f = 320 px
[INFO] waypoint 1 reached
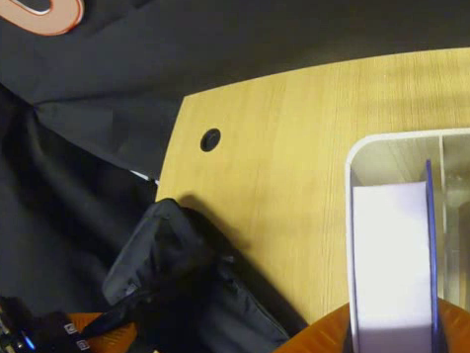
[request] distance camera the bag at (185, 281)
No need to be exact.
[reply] about 50 cm
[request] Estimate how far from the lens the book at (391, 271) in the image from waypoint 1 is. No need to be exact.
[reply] about 12 cm
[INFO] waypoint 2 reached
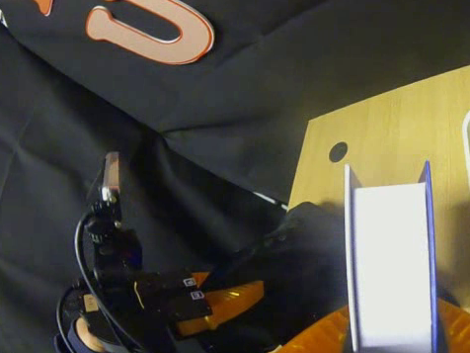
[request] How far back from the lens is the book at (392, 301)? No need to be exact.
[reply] about 11 cm
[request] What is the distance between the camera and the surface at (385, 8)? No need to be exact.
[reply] about 40 cm
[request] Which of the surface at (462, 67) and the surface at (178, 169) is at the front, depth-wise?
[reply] the surface at (462, 67)
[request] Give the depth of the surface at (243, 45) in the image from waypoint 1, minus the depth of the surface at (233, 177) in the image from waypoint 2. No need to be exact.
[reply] -73 cm
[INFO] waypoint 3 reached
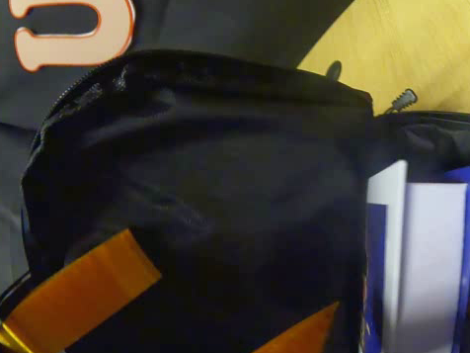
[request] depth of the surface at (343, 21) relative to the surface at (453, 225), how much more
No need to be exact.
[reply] about 42 cm
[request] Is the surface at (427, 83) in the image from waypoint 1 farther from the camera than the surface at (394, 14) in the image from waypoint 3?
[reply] yes
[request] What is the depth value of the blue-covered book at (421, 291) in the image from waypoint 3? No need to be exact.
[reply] about 9 cm
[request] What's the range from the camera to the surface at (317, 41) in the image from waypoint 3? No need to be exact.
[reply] about 61 cm
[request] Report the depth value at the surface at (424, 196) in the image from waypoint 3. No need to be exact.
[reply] about 9 cm
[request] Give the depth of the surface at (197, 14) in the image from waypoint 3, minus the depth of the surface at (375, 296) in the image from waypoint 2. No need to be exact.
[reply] 41 cm
